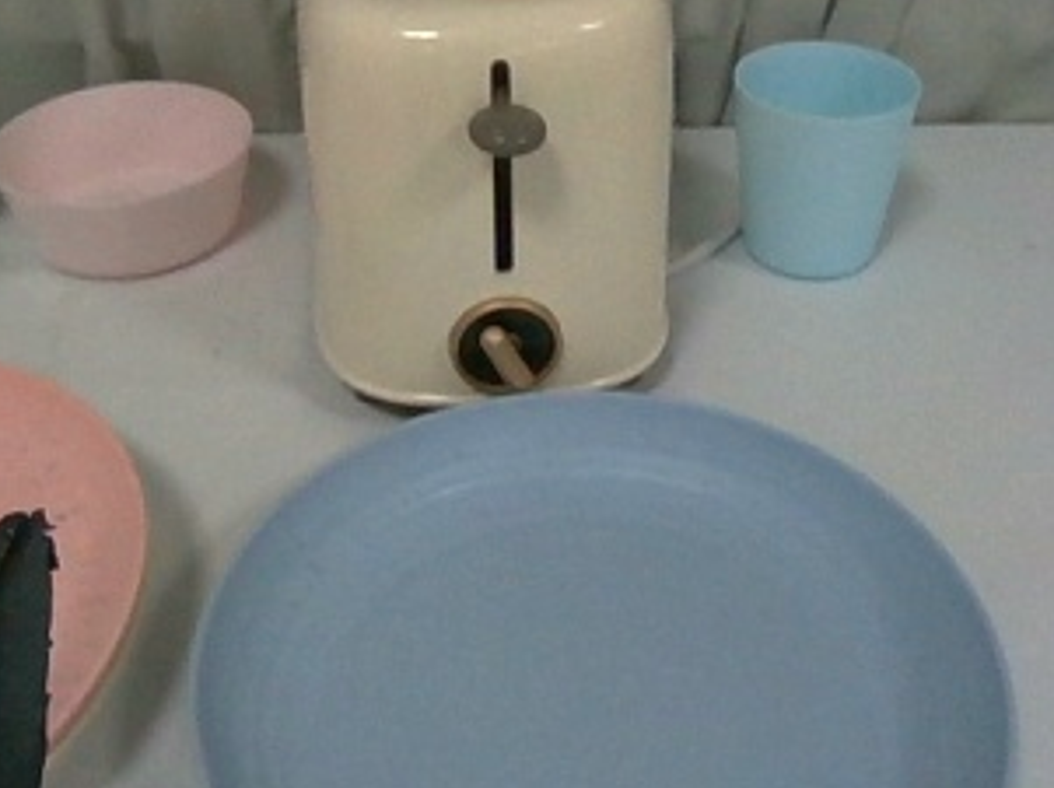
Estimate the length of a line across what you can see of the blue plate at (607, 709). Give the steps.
Real span ≈ 22.2 cm
Edges: (197, 712), (1010, 712)
Span in the image = 1010 - 197 = 813 px
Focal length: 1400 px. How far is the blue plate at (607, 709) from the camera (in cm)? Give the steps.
Depth = focal length × real span / span in the image = 1400 × 22.2 / 813 = 38.2 cm
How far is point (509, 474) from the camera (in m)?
0.484
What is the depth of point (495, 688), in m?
0.411
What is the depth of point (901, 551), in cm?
43.1
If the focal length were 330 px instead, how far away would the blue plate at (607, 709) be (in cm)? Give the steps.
Depth = focal length × real span / span in the image = 330 × 22.2 / 813 = 9.0 cm
